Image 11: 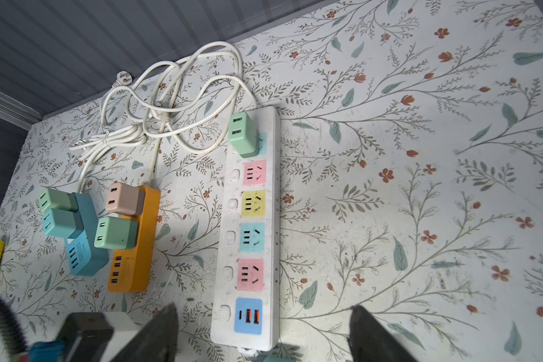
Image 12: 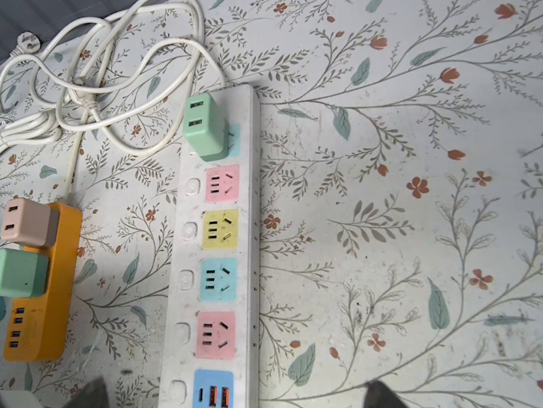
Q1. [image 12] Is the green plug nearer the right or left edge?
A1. Left

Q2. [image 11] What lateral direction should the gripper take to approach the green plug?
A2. Left

